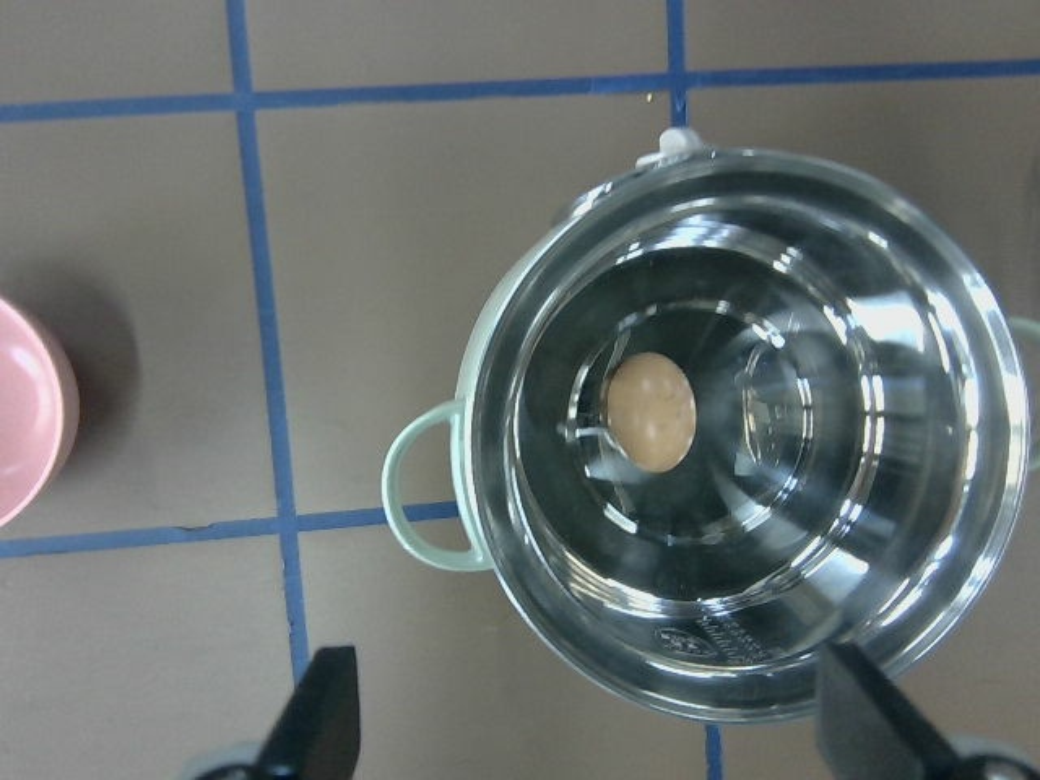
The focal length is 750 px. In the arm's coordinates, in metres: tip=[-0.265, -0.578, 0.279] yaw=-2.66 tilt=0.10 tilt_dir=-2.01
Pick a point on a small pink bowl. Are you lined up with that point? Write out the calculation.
Small pink bowl: at (38, 382)
Going straight down, the gripper lands at: (526, 512)
Offset right in the picture ≈ -0.252 m
Offset up in the picture ≈ 0.053 m
Picture right, in the arm's axes = (cos(yaw), sin(yaw)) = (cos(-2.66), sin(-2.66)) = (-0.886, -0.463)
Picture up, in the arm's axes = (-sin(yaw), cos(yaw)) = (0.463, -0.886)
Move = offset right · picture right + offset up · picture up = -0.252 · (-0.886, -0.463) + 0.053 · (0.463, -0.886) = (0.248, 0.070) m
New position = tip + move = (-0.265, -0.578) + (0.248, 0.070) = (-0.017, -0.508) m
Distance to move = √(0.248² + 0.070²) = 0.258 m
Lined up (within 0.02 m)? 0.258 ≥ 0.02, so no
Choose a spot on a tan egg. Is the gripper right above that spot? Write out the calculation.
Tan egg: at (652, 407)
Going straight down, the gripper lands at: (526, 512)
Offset right in the picture ≈ 0.070 m
Offset up in the picture ≈ 0.039 m
Picture right, in the arm's axes = (cos(yaw), sin(yaw)) = (cos(-2.66), sin(-2.66)) = (-0.886, -0.463)
Picture up, in the arm's axes = (-sin(yaw), cos(yaw)) = (0.463, -0.886)
Move = offset right · picture right + offset up · picture up = 0.070 · (-0.886, -0.463) + 0.039 · (0.463, -0.886) = (-0.044, -0.067) m
New position = tip + move = (-0.265, -0.578) + (-0.044, -0.067) = (-0.309, -0.645) m
Distance to move = √((-0.044)² + (-0.067)²) = 0.080 m
Lined up (within 0.02 m)? 0.080 ≥ 0.02, so no
